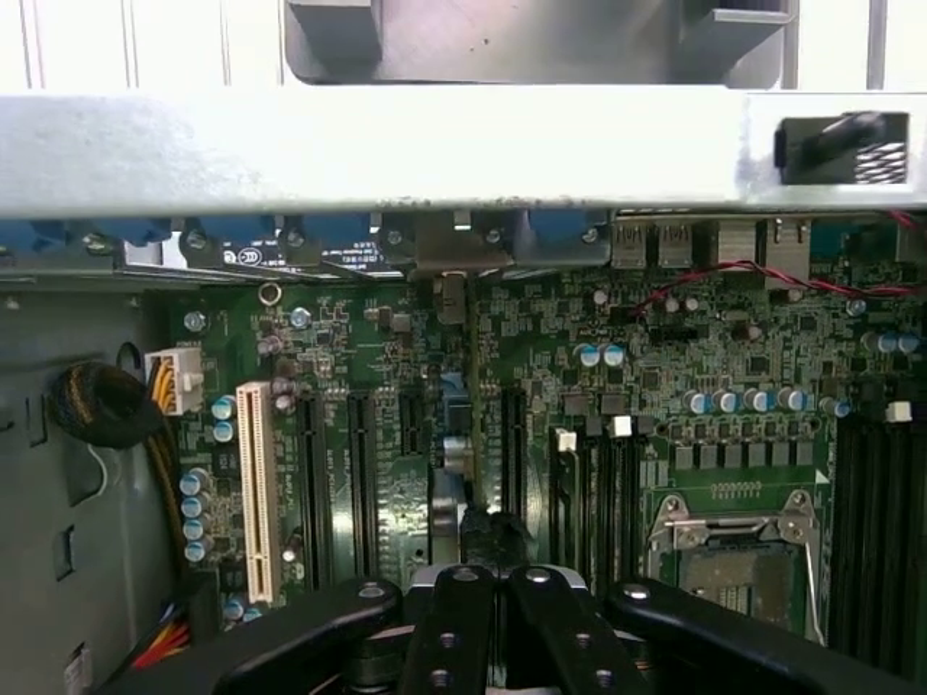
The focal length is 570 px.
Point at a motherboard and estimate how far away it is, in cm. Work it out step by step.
Location: (648, 419)
Opposite edges: (180, 424), (914, 449)
Size in pixels = √((914 - 180)² + (449 - 424)²) = 734 px
True size ≈ 30.6 cm
Distance = focal length × true size / size in pixels = 570 × 30.6 / 734 = 23.8 cm
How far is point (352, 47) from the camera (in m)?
0.223
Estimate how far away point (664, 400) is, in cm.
23.6
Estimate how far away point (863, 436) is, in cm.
23.6
